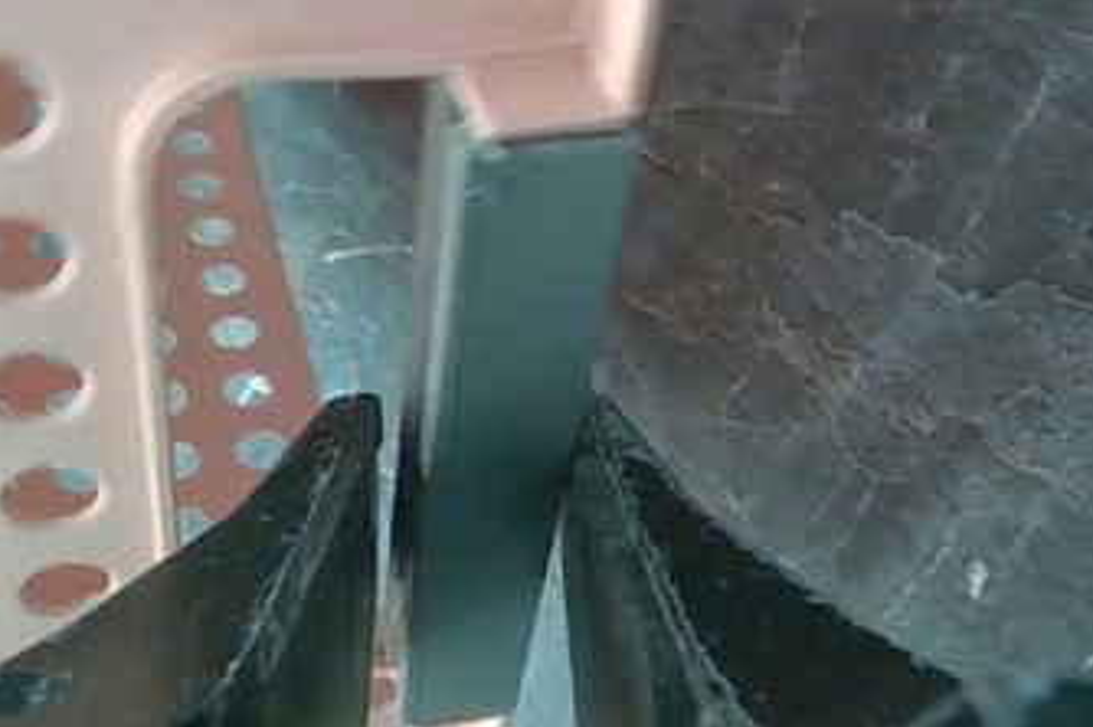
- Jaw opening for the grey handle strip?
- about 0.6 in
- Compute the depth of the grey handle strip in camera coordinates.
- about 4.9 in
